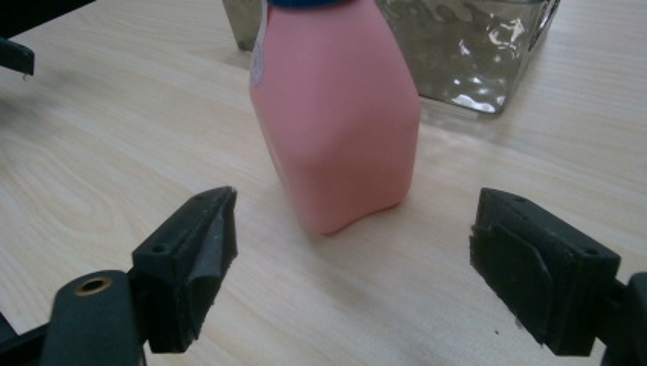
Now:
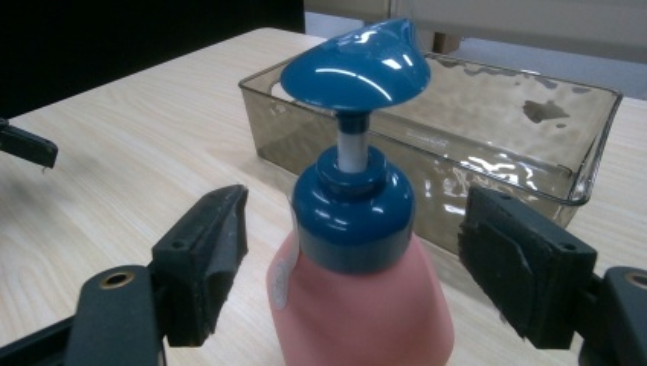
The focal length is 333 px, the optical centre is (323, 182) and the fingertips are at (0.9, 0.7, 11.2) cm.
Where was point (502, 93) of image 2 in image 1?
out of view
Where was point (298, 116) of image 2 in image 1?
out of view
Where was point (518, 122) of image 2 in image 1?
out of view
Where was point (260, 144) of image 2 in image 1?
[242, 38]
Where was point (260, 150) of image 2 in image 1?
[241, 43]
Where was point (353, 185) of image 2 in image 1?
out of view
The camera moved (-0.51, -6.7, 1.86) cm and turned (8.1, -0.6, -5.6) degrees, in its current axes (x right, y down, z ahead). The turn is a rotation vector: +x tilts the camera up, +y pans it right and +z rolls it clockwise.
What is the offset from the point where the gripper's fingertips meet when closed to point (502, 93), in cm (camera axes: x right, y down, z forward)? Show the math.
Same point in image 1: out of view, so can't triangulate
Estimated depth ~ 29.6 cm
Right of the camera ~ 16.1 cm
Down from the camera ~ -8.0 cm
Offset = (right, down, depth) - fingertips = (16.1, -8.0, 29.6) - (0.9, 0.7, 11.2) = (15.2, -8.7, 18.4) cm
Is that point where the fingertips would close? no
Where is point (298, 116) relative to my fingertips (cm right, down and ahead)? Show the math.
Same point in image 1: out of view, so can't triangulate
Estimated depth ~ 25.4 cm
Right of the camera = (x - centre x) * depth / focal length = (298 - 323) * 25.4 / 333 = -1.9 cm
Down from the camera = (y - centre y) * depth / focal length = (116 - 182) * 25.4 / 333 = -5.0 cm
Offset = (right, down, depth) - fingertips = (-1.9, -5.0, 25.4) - (0.9, 0.7, 11.2) = (-2.8, -5.7, 14.2) cm
Is that point where the fingertips would close? no
